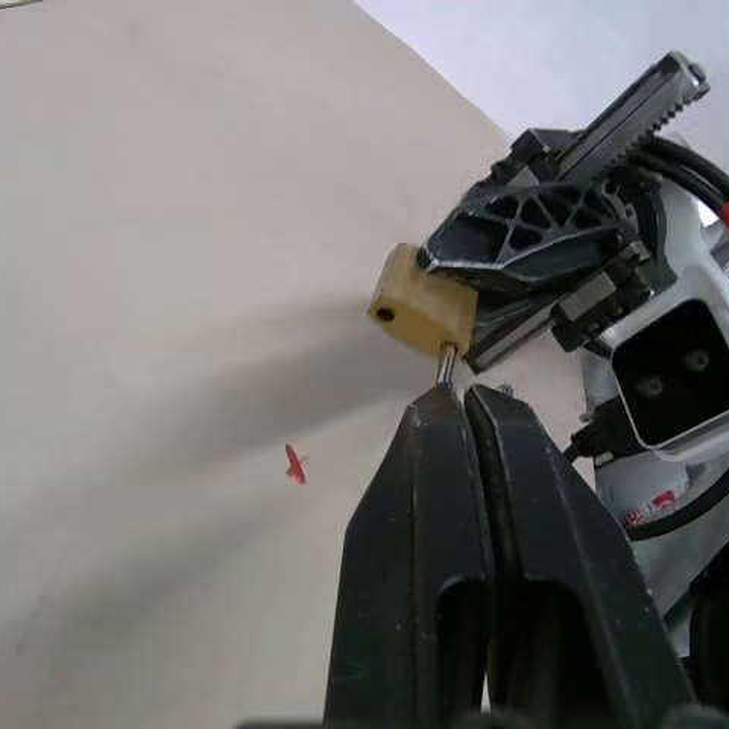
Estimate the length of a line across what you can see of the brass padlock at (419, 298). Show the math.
Physical size ~ 2.3 cm
Edges: (380, 279), (472, 325)
Size in the image = sqrt((472 - 380)**2 + (325 - 279)**2) = 103 px
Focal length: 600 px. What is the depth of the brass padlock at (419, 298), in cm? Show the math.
Distance = focal length * physical size / size in the image = 600 * 2.3 / 103 = 13.4 cm
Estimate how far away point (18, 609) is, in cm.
14.0
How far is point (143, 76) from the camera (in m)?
0.31
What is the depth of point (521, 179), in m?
0.18
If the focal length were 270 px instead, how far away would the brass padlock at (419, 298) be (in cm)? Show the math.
Distance = focal length * physical size / size in the image = 270 * 2.3 / 103 = 6.0 cm
